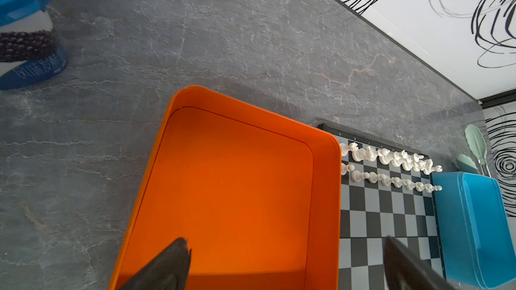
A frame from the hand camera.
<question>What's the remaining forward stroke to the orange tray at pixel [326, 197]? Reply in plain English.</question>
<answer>The gripper's remaining advance to be level with the orange tray at pixel [326, 197] is 4.8 inches.</answer>
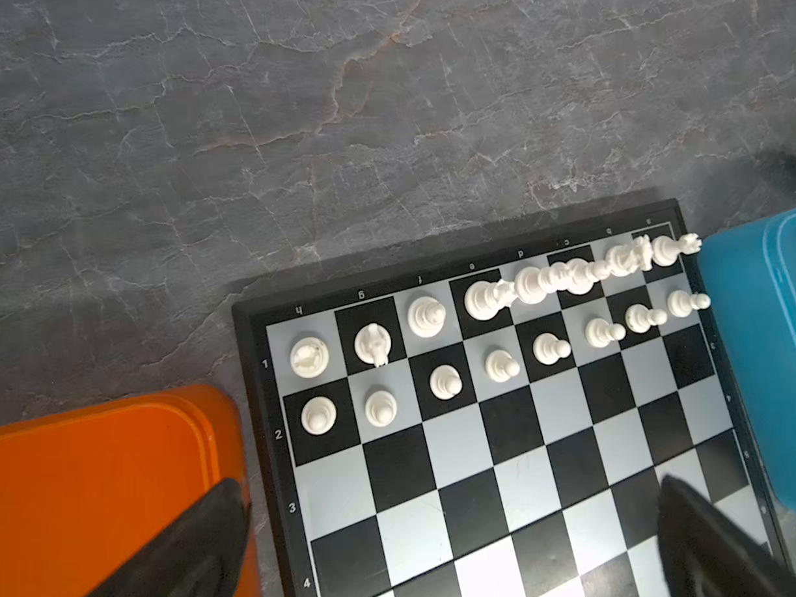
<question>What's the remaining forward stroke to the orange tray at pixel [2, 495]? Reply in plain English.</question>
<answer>The gripper's remaining advance to be level with the orange tray at pixel [2, 495] is 2.5 inches.</answer>
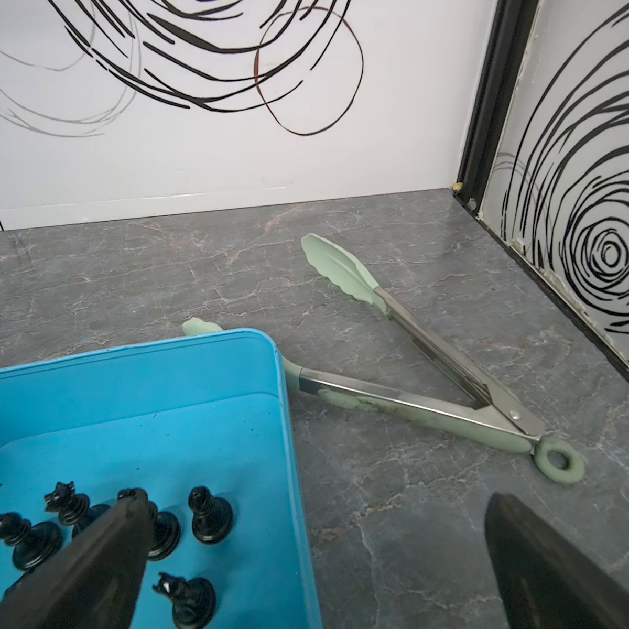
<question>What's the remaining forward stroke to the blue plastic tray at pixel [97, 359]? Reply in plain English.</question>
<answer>The gripper's remaining advance to be level with the blue plastic tray at pixel [97, 359] is 3.7 inches.</answer>
